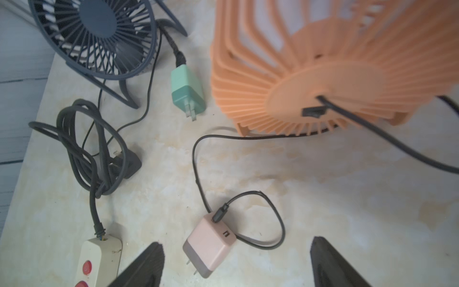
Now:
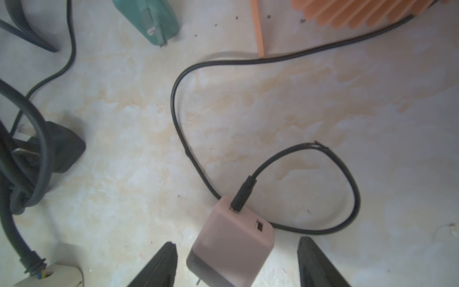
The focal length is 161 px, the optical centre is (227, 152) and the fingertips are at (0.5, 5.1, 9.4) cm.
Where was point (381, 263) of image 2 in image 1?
[299, 278]
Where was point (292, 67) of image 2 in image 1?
[262, 143]
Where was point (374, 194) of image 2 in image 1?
[297, 230]
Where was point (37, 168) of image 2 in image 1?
[116, 174]
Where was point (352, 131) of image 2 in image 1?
[291, 188]
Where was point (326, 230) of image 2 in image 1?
[267, 247]
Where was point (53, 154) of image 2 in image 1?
[126, 167]
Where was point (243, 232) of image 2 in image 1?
[215, 235]
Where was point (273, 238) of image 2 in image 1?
[232, 243]
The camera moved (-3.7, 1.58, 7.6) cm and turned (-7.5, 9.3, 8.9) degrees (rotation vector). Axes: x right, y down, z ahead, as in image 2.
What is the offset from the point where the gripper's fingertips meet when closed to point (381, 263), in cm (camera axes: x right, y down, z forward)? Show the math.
In image 1: (299, 278)
Lens distortion: small
With the camera's turn undone = (299, 278) rotated by (7.5, -9.3, -8.9) degrees = (280, 232)
Disparity in x = 280 - 381 = -101 px
Pixels from centre = 280 - 227 = 53 px
Depth = (focal length * move right - pixels from centre * move ahead) / disparity = (161 * (-3.7) - 53 * 7.6) / (-101) = (-595.7 - 402.8) / (-101) = -998.5 / (-101) = 9.9 cm
Right of the camera ~ 9.6 cm
Down from the camera ~ 6.3 cm
From the fingertips = (right, down, depth) - fingertips = (9.6, 6.3, 9.9) - (0.5, 5.1, 9.4) = (9.1, 1.2, 0.5) cm
Between the fingers? no
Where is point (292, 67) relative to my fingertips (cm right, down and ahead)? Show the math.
In image 1: (262, 143)
Lens distortion: small
With the camera's turn undone = (262, 143) rotated by (7.5, -9.3, -8.9) degrees = (232, 119)
Disparity in x = 232 - 292 = -60 px
Pixels from centre = 232 - 227 = 5 px
Depth = (focal length * move right - pixels from centre * move ahead) / disparity = (161 * (-3.7) - 5 * 7.6) / (-60) = (-595.7 - 38) / (-60) = -633.7 / (-60) = 10.6 cm
Right of the camera ~ 4.3 cm
Down from the camera ~ -5.3 cm
From the fingertips = (right, down, depth) - fingertips = (4.3, -5.3, 10.6) - (0.5, 5.1, 9.4) = (3.8, -10.4, 1.2) cm
Between the fingers? no
